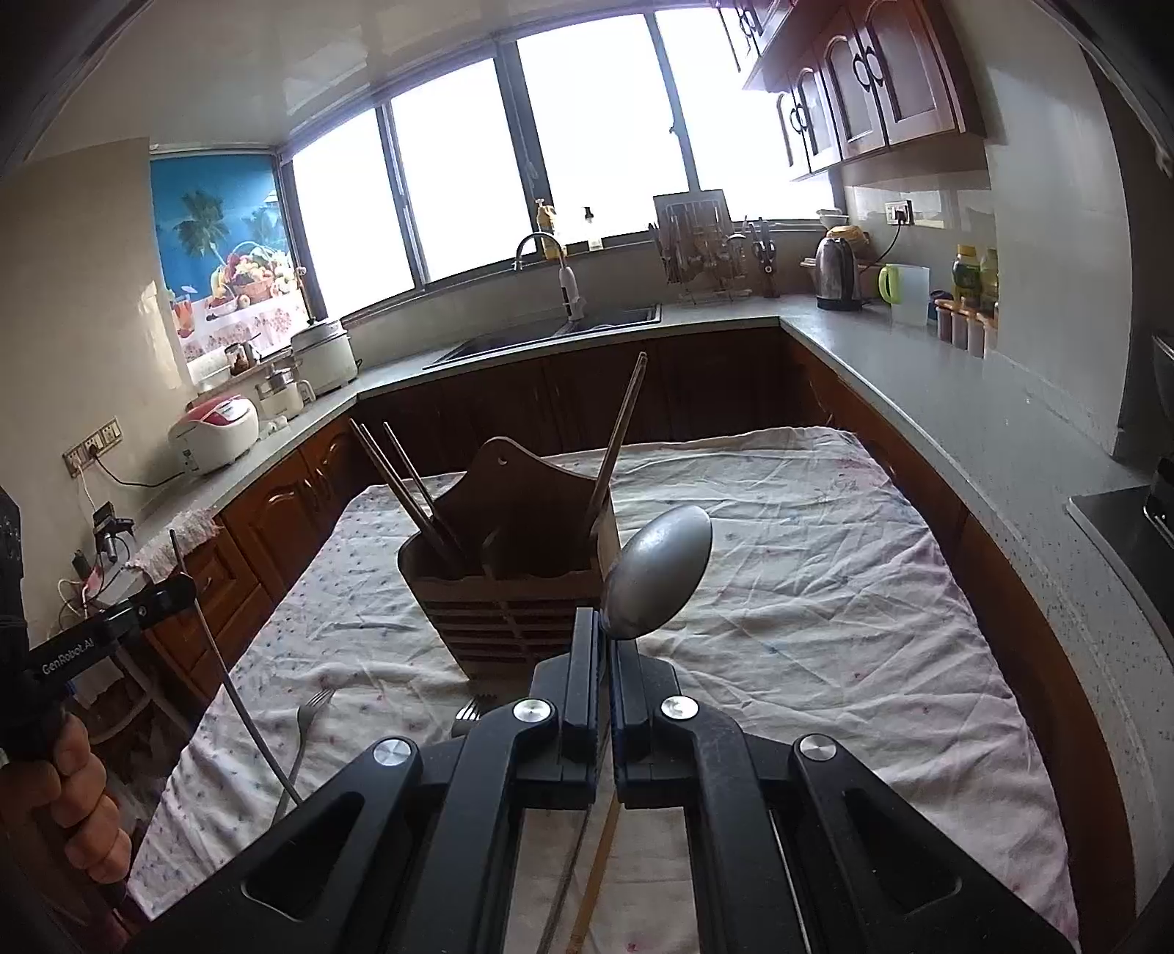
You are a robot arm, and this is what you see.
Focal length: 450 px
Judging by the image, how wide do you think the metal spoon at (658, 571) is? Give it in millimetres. Around 19mm
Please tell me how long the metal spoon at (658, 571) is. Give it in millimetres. Around 37mm
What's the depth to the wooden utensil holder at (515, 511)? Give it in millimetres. Around 328mm
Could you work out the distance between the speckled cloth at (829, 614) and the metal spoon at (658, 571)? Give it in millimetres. Around 306mm
